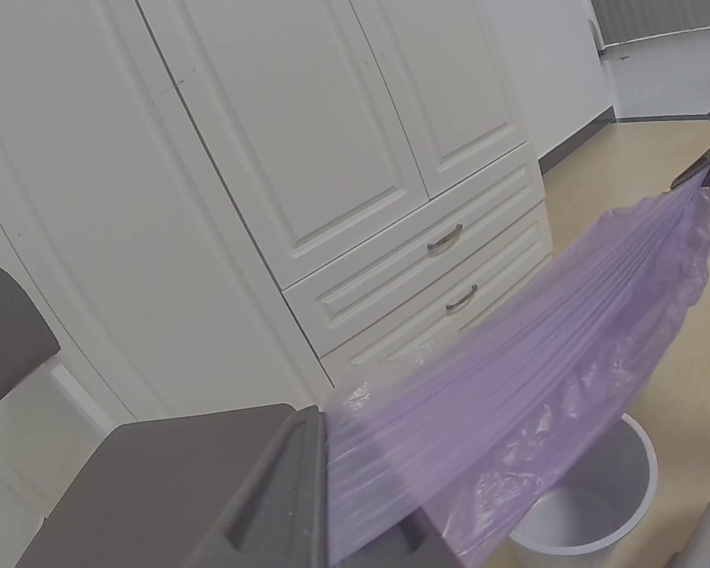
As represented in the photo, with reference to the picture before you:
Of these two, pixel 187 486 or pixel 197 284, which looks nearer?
pixel 187 486

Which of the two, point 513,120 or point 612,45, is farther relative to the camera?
point 612,45

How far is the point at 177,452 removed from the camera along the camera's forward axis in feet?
1.37

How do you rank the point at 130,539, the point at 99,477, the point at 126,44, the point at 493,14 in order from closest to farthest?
the point at 130,539 < the point at 99,477 < the point at 126,44 < the point at 493,14

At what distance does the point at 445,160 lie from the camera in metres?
0.81

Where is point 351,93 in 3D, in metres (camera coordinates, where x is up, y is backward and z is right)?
(0.383, -0.659, -0.003)

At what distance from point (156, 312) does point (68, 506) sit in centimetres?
36.2

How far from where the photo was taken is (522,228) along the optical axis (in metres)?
0.98

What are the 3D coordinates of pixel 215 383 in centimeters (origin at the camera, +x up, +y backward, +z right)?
(-21.3, -70.7, -28.5)

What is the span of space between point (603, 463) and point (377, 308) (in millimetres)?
535

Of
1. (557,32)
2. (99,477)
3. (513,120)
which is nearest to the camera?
(99,477)

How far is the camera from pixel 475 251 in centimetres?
91.4

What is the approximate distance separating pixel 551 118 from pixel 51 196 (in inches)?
85.49

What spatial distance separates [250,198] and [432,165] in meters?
0.42

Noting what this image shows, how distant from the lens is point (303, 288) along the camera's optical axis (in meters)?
0.73

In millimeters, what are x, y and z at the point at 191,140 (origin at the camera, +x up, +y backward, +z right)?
(249, -554, -286)

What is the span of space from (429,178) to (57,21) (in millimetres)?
818

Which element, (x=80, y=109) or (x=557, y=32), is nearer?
(x=80, y=109)

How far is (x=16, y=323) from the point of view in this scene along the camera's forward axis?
401mm

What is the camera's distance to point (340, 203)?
2.354 ft

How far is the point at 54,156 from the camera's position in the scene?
0.46m

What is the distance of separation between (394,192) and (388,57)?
297 mm

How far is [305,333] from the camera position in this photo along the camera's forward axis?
764 millimetres
